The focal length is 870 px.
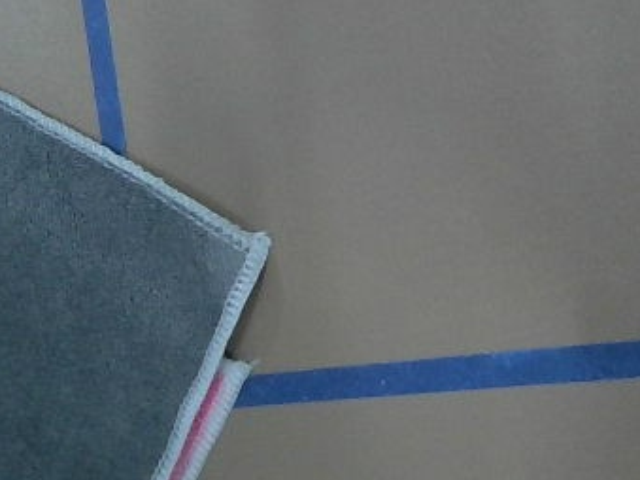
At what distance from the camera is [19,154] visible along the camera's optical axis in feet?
1.051

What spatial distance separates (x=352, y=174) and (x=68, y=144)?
0.355 ft

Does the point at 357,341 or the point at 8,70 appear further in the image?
the point at 8,70

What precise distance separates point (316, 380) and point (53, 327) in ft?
0.337

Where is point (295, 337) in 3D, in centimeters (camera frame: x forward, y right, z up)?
(28.0, -0.8, -3.0)

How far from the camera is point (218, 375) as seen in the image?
0.292 metres

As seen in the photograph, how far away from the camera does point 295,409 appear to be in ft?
0.923

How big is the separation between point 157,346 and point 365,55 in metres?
0.120

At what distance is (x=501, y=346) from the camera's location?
0.827 ft

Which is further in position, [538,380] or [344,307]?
[344,307]

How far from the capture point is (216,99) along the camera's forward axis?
288 mm

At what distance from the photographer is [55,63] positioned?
31.6 cm

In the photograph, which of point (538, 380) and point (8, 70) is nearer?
point (538, 380)

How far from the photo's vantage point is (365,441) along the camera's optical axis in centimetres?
27.2

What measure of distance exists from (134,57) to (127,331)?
0.094 metres

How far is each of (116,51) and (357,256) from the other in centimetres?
11.4

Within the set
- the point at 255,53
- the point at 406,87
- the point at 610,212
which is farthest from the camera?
the point at 255,53

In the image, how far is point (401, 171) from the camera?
0.262m

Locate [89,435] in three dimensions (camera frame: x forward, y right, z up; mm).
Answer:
(313, -79, -67)

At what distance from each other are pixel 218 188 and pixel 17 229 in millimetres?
83

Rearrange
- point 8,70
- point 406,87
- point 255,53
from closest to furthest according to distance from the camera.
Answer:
point 406,87
point 255,53
point 8,70

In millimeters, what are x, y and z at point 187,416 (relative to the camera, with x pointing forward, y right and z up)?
(297, -43, -58)

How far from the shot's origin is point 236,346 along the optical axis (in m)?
0.290
